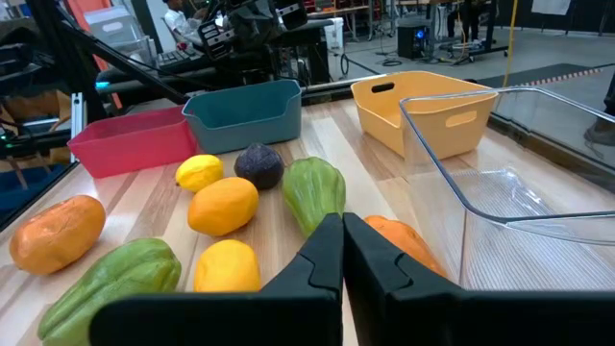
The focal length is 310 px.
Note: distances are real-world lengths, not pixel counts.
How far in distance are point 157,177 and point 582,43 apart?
580.2 centimetres

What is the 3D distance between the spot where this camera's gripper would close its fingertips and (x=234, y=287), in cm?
14.6

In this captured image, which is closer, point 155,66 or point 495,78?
point 155,66

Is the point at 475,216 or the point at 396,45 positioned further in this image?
the point at 396,45

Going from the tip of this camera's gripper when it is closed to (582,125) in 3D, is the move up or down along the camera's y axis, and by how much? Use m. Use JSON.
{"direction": "up", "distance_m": 0.077}

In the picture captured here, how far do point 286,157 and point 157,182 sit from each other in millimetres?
205

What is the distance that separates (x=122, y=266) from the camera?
9.53 inches

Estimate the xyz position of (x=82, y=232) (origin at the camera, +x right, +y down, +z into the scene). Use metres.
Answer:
(-0.244, 0.059, 0.330)

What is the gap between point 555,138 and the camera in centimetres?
40.3

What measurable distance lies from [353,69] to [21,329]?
475.2 cm

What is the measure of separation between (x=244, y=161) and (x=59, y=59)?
0.494m

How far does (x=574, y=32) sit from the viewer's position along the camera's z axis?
467.1cm

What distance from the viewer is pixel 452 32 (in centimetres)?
474.9

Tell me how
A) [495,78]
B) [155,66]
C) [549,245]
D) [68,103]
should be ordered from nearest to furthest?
[549,245]
[155,66]
[68,103]
[495,78]

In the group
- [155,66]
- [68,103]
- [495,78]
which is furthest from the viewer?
[495,78]

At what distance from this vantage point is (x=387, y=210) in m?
0.352

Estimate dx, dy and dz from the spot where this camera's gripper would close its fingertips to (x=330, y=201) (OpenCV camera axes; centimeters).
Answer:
(0.8, 0.6, 20.3)

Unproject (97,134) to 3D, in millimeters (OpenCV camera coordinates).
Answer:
(-393, -79, 570)

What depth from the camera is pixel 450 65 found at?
419.3 cm

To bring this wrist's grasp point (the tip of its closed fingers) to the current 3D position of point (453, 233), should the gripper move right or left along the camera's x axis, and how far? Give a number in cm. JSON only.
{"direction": "right", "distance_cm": 9.2}

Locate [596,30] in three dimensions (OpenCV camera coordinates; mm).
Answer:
(4065, -2098, 4449)

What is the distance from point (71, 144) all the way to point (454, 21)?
17.716 feet

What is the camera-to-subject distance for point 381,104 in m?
0.563

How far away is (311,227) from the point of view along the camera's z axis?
0.996ft

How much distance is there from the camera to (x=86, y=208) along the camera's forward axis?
13.39 inches

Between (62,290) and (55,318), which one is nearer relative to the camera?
(55,318)

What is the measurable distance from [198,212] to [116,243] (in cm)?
12.1
